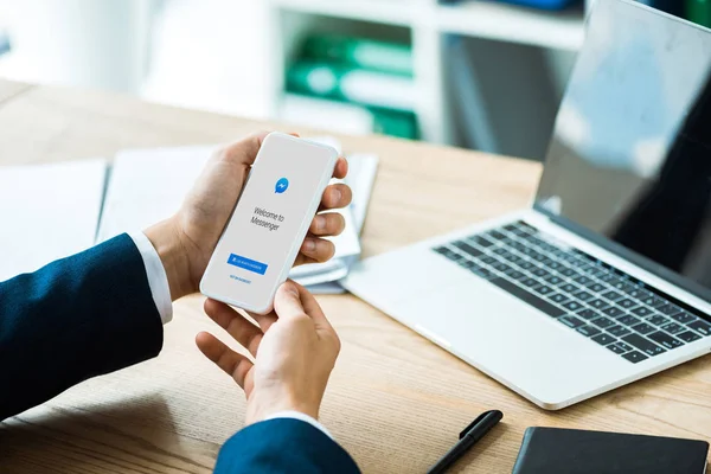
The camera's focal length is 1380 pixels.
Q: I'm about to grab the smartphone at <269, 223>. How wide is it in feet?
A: 0.2 feet
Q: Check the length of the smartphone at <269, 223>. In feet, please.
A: 0.5 feet
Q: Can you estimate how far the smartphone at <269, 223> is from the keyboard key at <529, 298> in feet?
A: 0.8 feet
